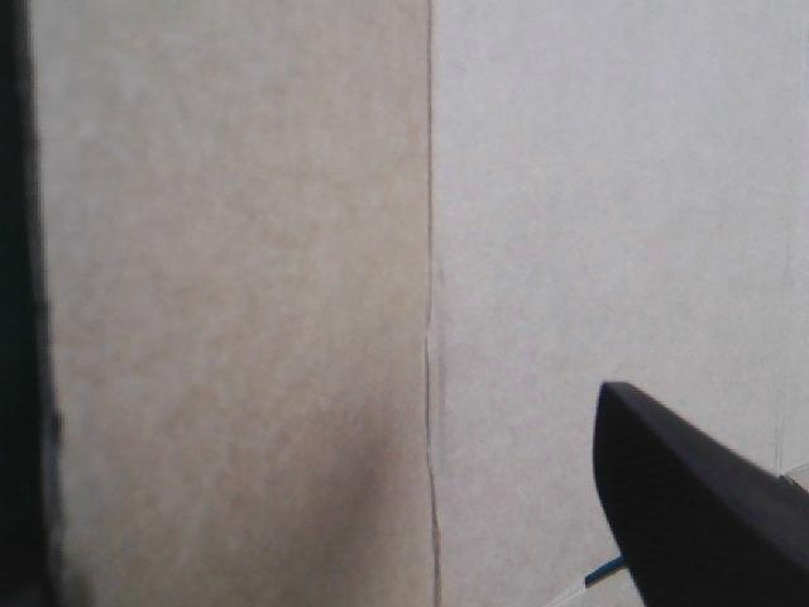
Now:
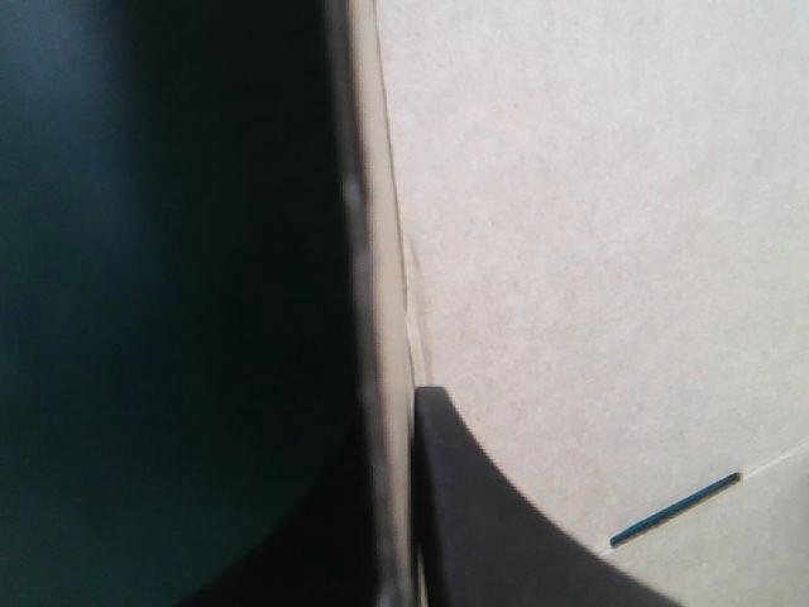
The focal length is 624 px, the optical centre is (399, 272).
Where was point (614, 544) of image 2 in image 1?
[588, 584]
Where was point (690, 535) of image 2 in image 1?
hidden
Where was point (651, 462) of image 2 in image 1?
hidden
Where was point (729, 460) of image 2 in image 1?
hidden
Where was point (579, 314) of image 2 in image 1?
[563, 353]
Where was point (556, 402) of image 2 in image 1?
[541, 438]
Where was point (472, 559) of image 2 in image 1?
on the gripper
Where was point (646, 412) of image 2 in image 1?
hidden
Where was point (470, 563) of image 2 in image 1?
on the gripper
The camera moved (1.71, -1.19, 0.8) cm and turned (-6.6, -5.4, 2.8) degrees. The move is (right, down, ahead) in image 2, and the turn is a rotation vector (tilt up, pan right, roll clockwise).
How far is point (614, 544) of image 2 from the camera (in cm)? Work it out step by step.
In image 1: (588, 584)
Lens distortion: small
Without the rotation = (588, 584) rotated by (6.6, 5.4, -2.8) degrees = (657, 497)
Shift in y = 497 − 544 = -47 px
Pixels from centre = 497 − 272 = 225 px
Depth = (focal length × move down − pixels from centre × move ahead) / shift = (624 × (-1.19) − 225 × 0.8) / (-47) = (-742.56 − 180) / (-47) = -922.56 / (-47) = 19.6 cm
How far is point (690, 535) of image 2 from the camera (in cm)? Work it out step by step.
In image 1: hidden, so can't triangulate
Depth ≈ 22.2 cm
